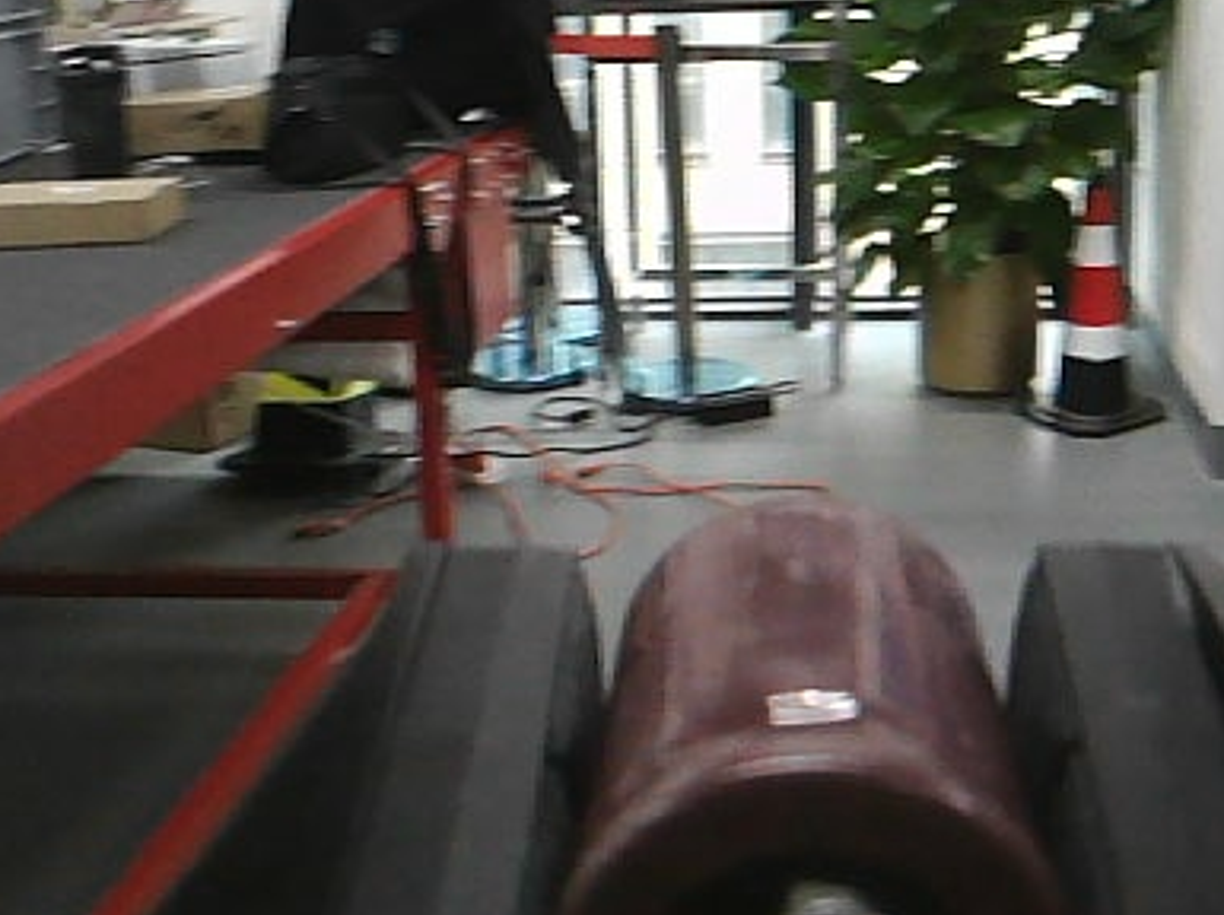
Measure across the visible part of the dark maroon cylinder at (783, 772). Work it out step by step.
Actual span ≈ 2.5 cm
Edge pixels: (596, 772), (1015, 772)
Apparent span = 1015 − 596 = 419 px
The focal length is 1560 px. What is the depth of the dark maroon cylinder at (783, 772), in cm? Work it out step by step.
Depth = focal length × actual span ÷ apparent span = 1560 × 2.5 ÷ 419 = 9.3 cm
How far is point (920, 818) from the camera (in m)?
0.088
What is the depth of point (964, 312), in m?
3.270
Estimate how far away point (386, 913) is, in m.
0.078
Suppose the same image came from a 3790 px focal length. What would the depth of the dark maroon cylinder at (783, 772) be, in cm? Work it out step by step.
Depth = focal length × actual span ÷ apparent span = 3790 × 2.5 ÷ 419 = 22.6 cm
